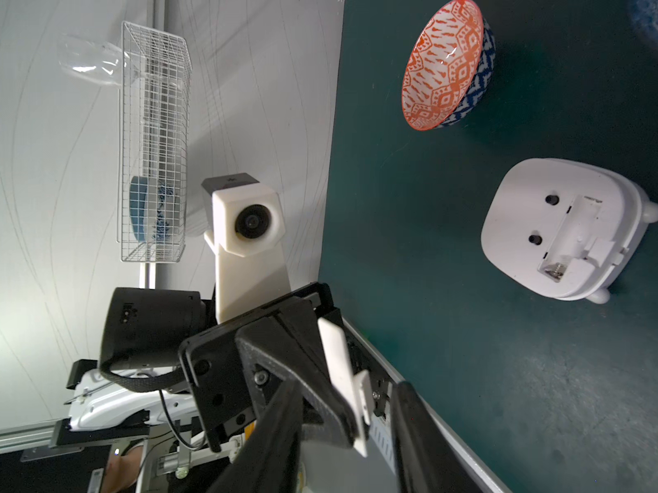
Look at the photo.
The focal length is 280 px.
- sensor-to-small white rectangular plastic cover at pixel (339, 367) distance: 10.7 cm
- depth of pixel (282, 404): 8.1 cm
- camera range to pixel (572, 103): 22.2 cm
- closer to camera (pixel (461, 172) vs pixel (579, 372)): Pixel (579, 372)
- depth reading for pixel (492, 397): 26.9 cm
